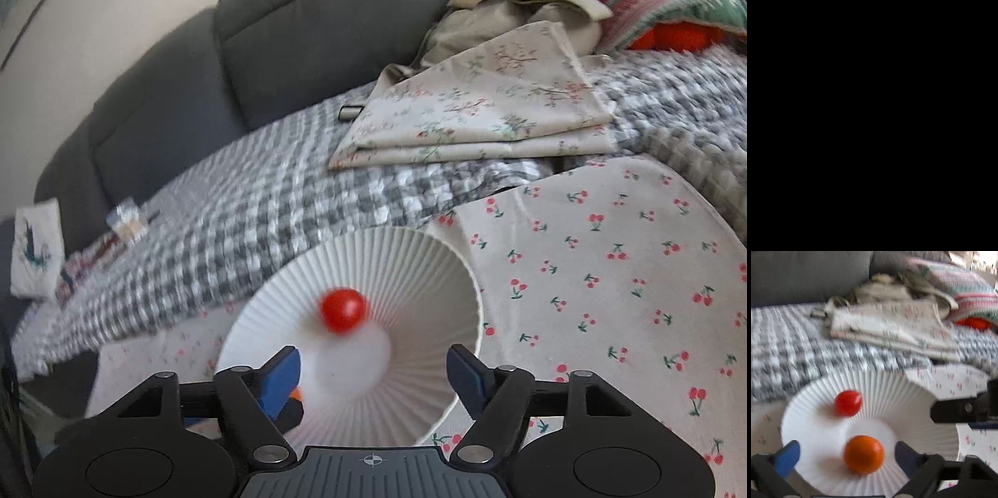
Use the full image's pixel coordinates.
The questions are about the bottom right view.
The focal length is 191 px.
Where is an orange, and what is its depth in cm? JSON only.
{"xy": [863, 454], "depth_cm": 17.1}
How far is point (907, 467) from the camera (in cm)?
11.2
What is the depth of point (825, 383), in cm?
28.0
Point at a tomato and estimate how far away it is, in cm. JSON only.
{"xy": [848, 402], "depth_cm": 24.9}
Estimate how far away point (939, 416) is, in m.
0.121
